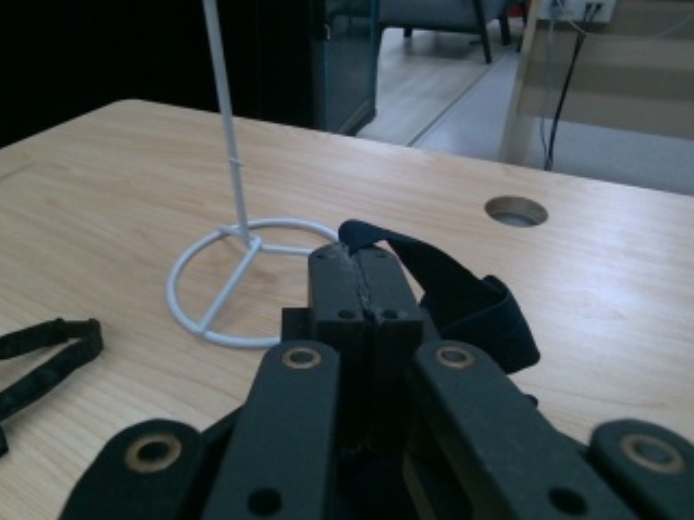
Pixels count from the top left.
What's the range from the camera to the surface at (369, 120)? Roughly is fine. Write numbers in words. Two thousand one hundred thirteen millimetres.
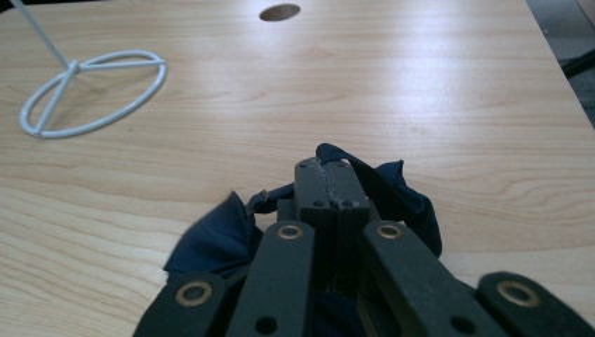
What's the range from the camera to the surface at (452, 61)? Roughly is fine. Write numbers in words. Two hundred forty-four millimetres.
